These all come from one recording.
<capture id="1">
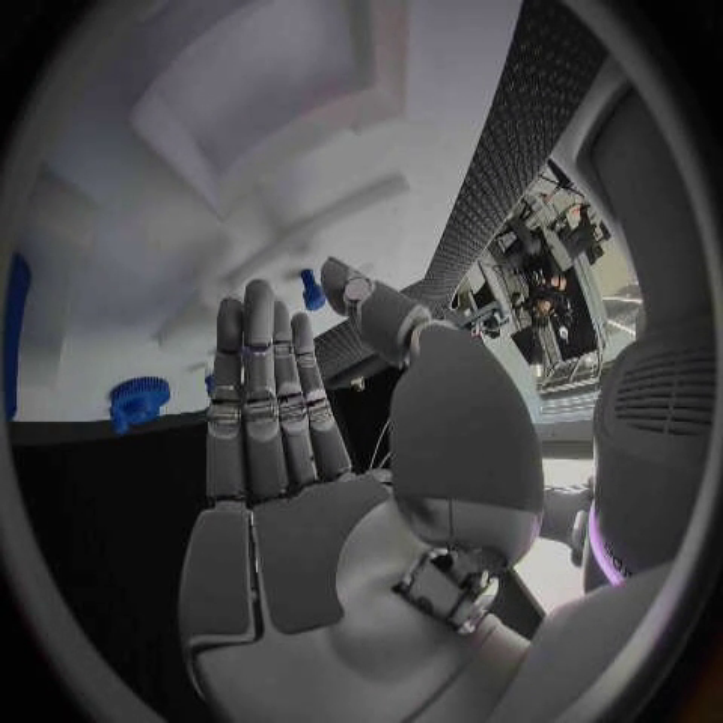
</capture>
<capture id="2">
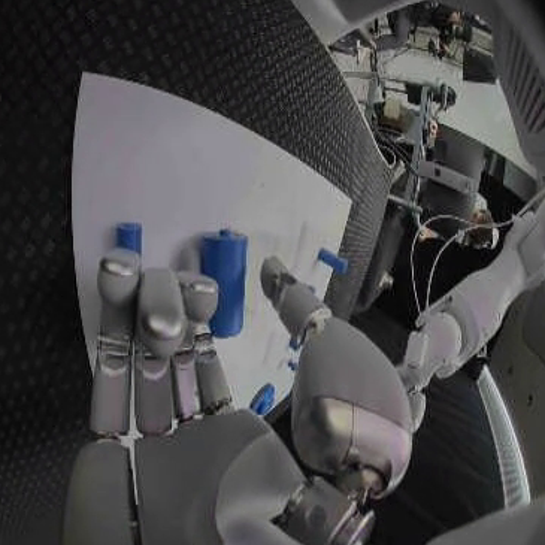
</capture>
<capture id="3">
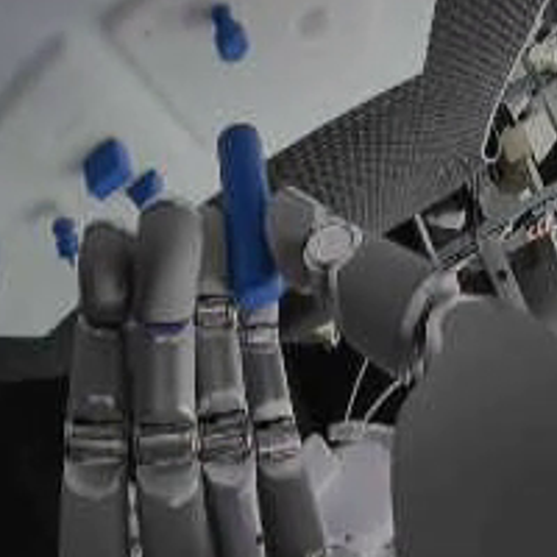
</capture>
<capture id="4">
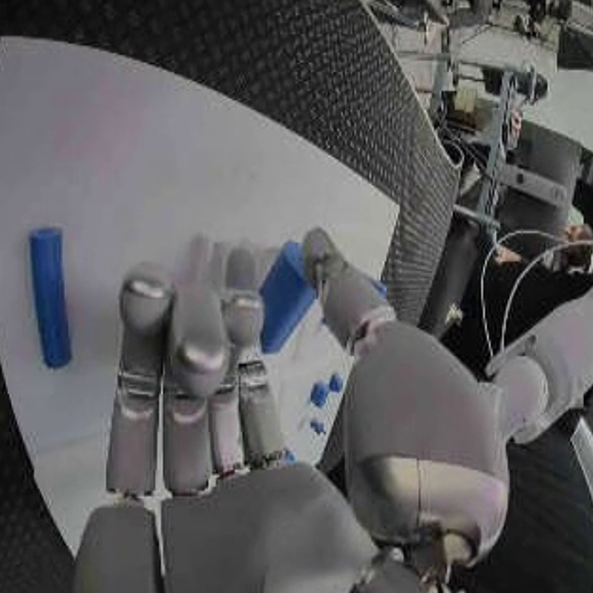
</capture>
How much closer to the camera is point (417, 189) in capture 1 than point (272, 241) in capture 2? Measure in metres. 0.104
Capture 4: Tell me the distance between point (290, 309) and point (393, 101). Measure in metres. 0.231
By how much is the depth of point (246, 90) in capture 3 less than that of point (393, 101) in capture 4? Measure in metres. 0.042
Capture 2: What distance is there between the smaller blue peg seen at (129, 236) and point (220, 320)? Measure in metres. 0.078
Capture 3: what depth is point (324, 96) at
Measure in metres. 0.243
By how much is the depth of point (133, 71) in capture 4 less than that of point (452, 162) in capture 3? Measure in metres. 0.402
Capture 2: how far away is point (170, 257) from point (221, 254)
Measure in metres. 0.036
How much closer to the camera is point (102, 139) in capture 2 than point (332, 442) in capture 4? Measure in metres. 0.372
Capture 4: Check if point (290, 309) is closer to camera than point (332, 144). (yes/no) yes
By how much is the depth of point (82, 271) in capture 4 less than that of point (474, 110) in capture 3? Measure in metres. 0.269
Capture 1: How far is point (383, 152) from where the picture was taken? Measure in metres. 0.073
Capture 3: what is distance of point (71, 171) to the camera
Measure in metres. 0.187
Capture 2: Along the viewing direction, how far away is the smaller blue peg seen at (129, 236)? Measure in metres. 0.084
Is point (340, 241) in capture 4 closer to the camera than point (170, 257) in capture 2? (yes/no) no
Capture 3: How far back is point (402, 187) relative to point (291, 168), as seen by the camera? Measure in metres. 0.170
